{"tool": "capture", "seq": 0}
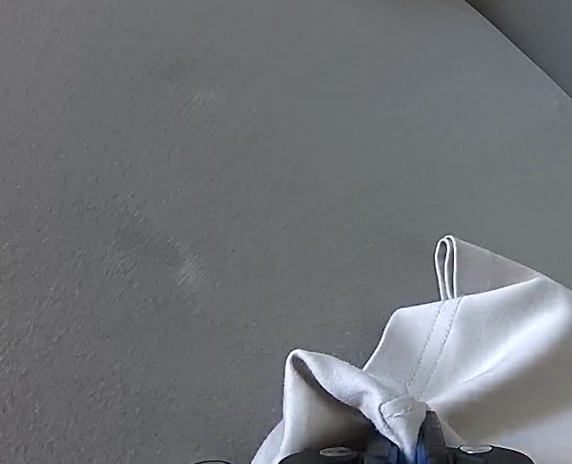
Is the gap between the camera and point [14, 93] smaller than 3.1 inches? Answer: No.
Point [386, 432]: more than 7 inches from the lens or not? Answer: No.
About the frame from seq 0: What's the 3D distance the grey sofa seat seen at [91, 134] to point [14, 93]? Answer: About 1.3 inches.
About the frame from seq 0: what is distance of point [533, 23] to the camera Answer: About 19.0 inches.
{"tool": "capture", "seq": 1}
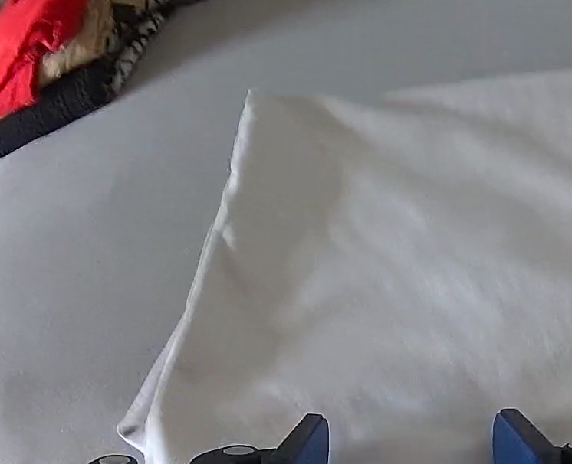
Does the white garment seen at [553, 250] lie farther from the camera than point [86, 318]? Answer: No.
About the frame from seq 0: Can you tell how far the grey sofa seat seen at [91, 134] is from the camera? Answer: About 7.4 inches.
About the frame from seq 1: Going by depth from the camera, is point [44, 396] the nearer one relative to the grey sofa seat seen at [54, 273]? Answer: Yes.
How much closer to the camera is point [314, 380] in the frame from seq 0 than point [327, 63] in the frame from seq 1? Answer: 9.3 inches.
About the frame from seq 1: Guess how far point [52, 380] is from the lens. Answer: About 9.2 inches.
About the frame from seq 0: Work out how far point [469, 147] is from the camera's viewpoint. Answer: About 12.1 inches.
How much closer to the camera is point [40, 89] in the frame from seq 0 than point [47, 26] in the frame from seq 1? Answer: 9.8 inches.
